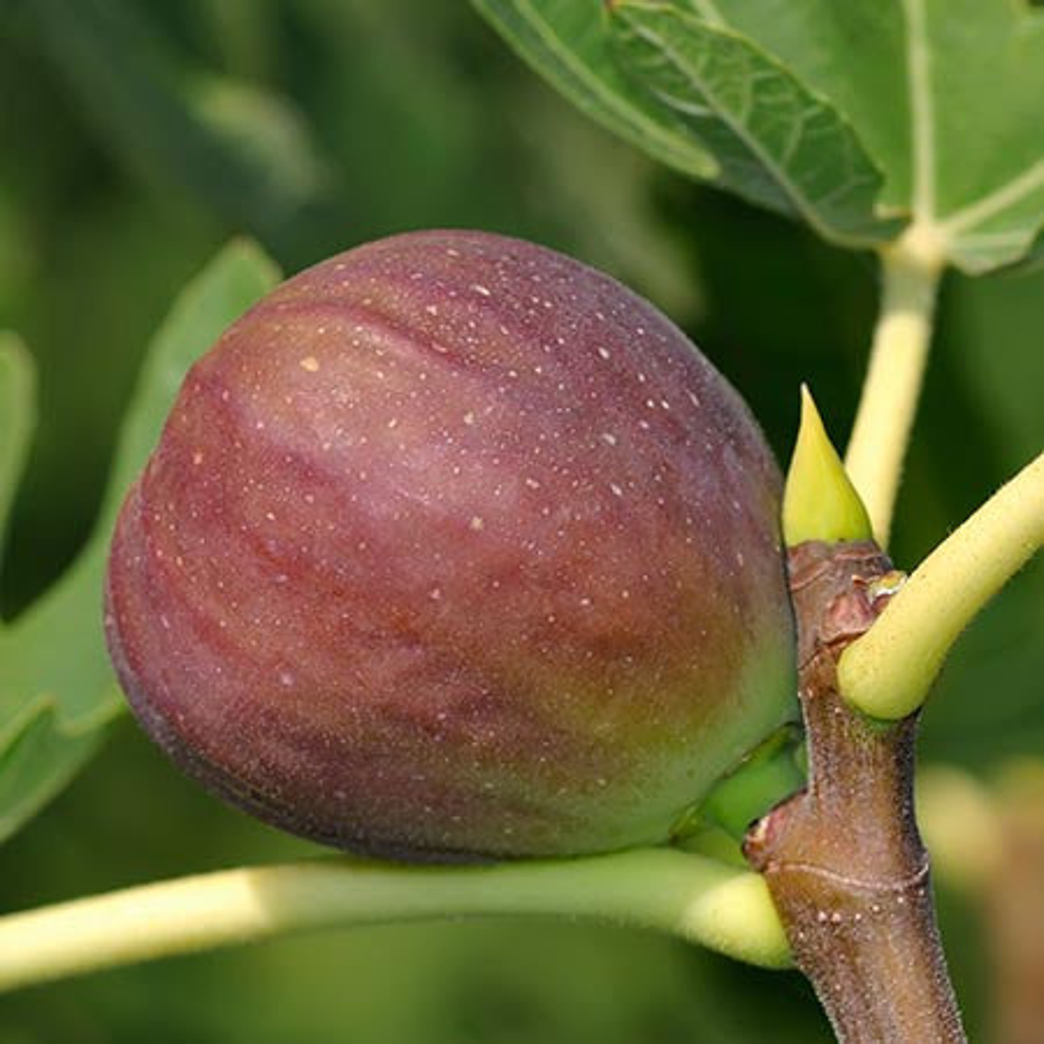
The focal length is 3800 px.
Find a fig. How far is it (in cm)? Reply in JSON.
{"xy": [455, 562], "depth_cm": 25.7}
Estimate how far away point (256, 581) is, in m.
0.260
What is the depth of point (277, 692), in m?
0.261
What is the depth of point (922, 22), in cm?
31.5
